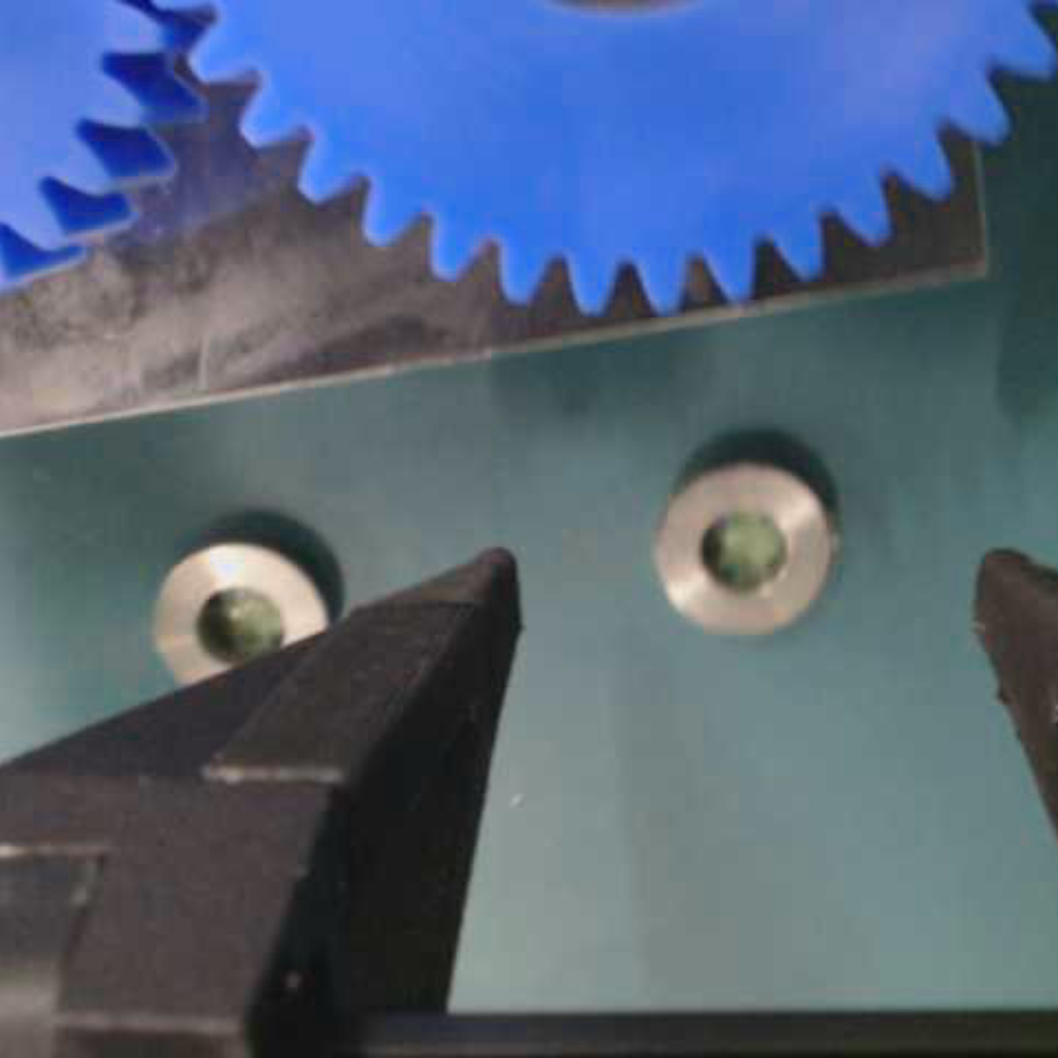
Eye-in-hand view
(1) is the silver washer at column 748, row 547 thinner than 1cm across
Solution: No
